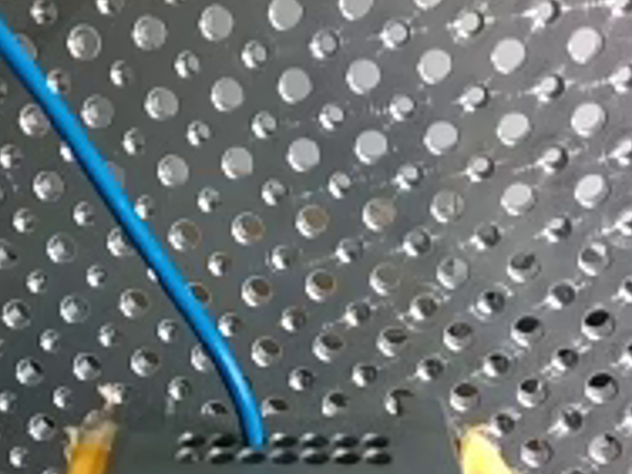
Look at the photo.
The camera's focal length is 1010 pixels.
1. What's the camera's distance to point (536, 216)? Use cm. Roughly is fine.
30 centimeters.
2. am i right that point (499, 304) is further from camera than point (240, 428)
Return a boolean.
True
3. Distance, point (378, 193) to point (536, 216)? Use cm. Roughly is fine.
5 centimeters.
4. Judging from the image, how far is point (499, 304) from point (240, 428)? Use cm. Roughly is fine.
19 centimeters.
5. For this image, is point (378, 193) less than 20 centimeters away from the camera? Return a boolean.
False
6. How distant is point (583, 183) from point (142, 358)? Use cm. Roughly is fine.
15 centimeters.
